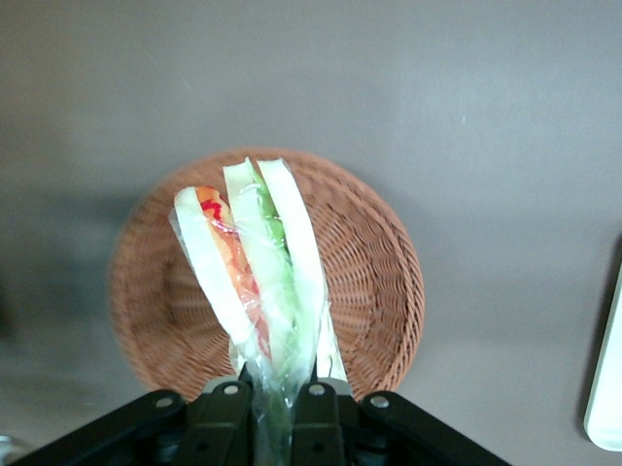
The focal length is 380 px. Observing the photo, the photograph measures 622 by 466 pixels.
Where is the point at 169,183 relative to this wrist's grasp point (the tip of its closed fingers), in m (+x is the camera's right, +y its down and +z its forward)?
(-0.113, -0.100, 0.164)

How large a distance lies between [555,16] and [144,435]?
0.434 m

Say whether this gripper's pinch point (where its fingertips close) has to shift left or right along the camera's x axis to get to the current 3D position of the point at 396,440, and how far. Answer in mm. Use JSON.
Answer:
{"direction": "right", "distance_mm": 34}

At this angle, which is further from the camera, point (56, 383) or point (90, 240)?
point (56, 383)

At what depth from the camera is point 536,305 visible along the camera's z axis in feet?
1.302

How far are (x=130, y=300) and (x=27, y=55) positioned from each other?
0.826 ft

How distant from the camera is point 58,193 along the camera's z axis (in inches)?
15.16

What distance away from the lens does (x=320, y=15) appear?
0.342 metres

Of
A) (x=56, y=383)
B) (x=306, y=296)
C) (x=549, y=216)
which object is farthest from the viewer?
(x=56, y=383)

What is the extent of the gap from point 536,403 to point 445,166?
0.290 metres

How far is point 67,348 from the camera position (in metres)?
0.423

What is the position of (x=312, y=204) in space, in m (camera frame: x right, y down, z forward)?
(-0.001, -0.033, 0.365)

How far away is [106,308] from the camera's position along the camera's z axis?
41.1cm

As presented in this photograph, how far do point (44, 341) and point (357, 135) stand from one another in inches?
16.21

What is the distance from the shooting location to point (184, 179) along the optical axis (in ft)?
1.083

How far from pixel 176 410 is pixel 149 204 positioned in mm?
262

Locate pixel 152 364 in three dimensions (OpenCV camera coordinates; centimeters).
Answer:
(-16.1, 12.6, 37.5)

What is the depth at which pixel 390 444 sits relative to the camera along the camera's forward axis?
0.101 metres

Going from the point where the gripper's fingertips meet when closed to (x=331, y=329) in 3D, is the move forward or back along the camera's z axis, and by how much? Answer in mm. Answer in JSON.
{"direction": "back", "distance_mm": 24}

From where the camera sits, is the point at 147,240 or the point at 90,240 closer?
the point at 147,240

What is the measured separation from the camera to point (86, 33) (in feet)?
1.151

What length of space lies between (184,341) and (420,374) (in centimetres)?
26.1

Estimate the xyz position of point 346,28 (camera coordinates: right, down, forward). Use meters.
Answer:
(0.030, -0.192, 0.344)

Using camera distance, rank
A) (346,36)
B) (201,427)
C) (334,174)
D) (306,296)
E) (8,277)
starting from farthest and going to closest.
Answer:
1. (8,277)
2. (346,36)
3. (334,174)
4. (306,296)
5. (201,427)

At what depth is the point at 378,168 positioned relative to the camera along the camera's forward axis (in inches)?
14.58

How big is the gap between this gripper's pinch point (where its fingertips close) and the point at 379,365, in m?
0.232

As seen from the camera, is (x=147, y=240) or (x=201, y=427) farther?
(x=147, y=240)
